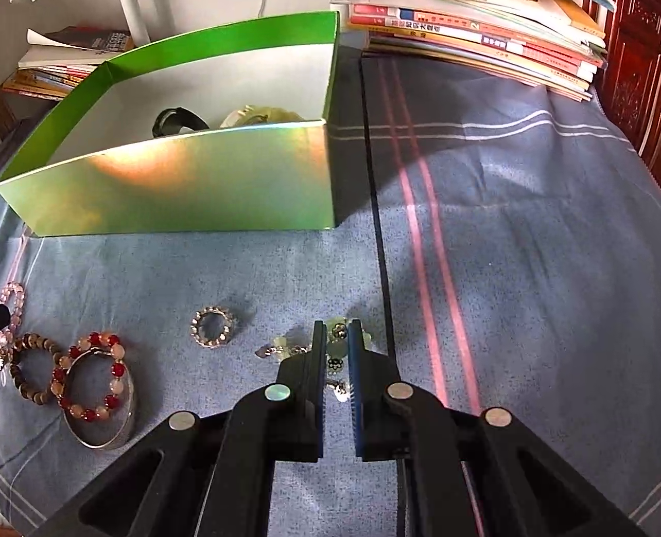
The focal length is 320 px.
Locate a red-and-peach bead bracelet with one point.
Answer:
(90, 373)

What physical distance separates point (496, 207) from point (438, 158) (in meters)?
0.051

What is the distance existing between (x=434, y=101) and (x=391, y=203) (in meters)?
0.134

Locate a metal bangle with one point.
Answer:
(102, 429)

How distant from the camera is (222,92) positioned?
27.8 cm

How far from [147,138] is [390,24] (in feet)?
0.933

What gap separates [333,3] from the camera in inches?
8.69

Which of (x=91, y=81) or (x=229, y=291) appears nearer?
(x=229, y=291)

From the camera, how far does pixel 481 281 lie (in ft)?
0.509

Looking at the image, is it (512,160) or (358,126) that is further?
(358,126)

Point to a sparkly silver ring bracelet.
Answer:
(211, 325)

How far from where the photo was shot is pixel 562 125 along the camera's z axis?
221 mm

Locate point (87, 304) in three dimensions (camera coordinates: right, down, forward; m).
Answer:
(-0.160, 0.026, 0.163)

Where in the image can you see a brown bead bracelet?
(32, 368)

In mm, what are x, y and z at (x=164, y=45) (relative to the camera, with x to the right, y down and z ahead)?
(-173, -225, 232)

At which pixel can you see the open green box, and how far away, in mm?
[178,188], 149 mm

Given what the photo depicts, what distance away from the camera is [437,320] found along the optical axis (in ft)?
0.483

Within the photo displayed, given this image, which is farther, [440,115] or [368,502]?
[440,115]

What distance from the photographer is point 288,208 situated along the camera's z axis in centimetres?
16.2

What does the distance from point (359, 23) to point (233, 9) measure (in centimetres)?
28.4

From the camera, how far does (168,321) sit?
0.513ft

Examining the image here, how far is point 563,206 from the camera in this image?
17.6 cm
